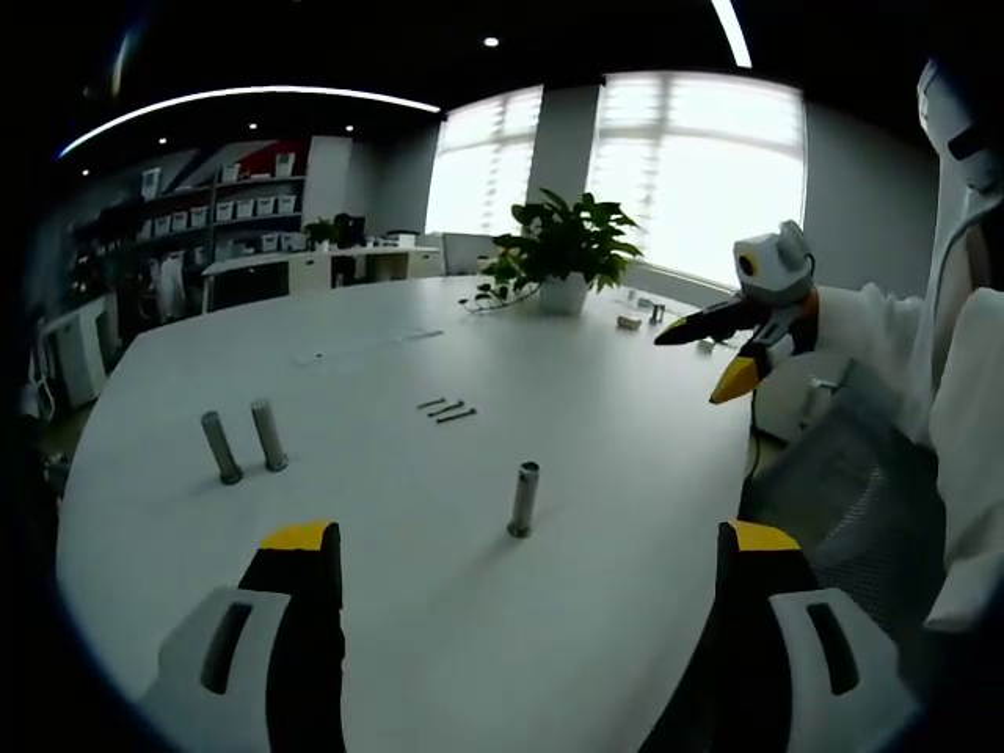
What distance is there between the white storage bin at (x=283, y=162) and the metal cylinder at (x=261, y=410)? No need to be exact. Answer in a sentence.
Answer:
The white storage bin at (x=283, y=162) and the metal cylinder at (x=261, y=410) sit about 5496 millimeters from each other.
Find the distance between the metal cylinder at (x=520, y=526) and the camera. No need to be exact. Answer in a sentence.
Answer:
From where the picture was taken, the metal cylinder at (x=520, y=526) is about 227 millimeters away.
